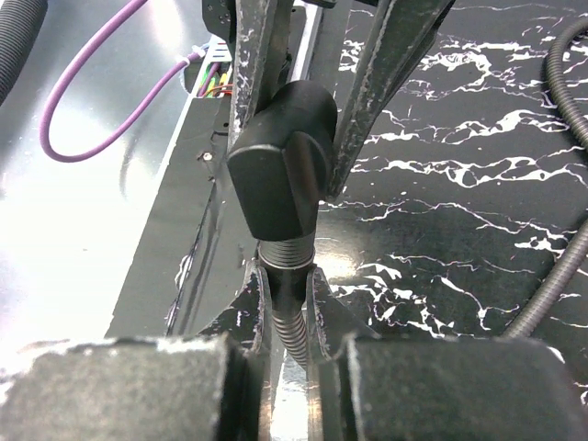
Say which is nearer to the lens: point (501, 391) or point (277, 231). point (501, 391)
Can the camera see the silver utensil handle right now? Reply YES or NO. NO
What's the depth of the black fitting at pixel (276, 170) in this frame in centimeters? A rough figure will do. 8
